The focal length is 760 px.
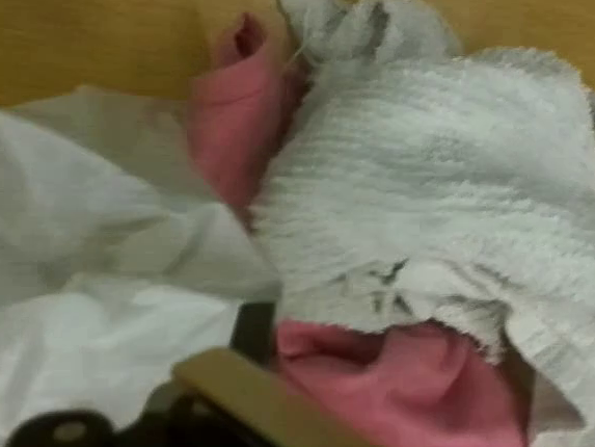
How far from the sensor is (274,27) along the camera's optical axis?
32.6 centimetres

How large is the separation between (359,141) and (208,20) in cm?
11.5

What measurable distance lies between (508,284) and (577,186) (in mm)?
42

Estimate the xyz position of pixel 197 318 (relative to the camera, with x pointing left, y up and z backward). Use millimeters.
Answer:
(24, -23, -186)

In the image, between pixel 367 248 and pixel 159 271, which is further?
pixel 367 248

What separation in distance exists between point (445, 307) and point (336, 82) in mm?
93

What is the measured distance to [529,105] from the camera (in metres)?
0.252

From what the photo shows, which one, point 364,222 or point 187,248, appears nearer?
point 187,248

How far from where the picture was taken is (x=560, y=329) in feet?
0.859

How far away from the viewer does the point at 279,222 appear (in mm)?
245

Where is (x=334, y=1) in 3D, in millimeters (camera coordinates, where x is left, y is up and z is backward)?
(-16, 94, -324)

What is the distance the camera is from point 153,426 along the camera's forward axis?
0.380 feet

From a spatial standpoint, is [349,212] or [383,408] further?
[383,408]

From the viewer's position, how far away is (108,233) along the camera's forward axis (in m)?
0.198

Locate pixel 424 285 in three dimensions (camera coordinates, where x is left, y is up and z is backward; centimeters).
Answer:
(-4.4, -2.1, -25.9)

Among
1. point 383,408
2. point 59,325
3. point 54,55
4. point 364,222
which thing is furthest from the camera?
point 54,55

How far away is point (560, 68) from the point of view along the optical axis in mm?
263

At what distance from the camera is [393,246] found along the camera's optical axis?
0.239 m

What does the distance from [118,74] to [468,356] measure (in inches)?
7.26

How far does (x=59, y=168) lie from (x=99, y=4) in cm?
13.8

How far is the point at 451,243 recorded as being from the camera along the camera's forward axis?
0.780 feet

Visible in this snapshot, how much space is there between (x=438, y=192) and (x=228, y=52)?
0.394 ft

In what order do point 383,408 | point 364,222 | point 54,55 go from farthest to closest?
1. point 54,55
2. point 383,408
3. point 364,222
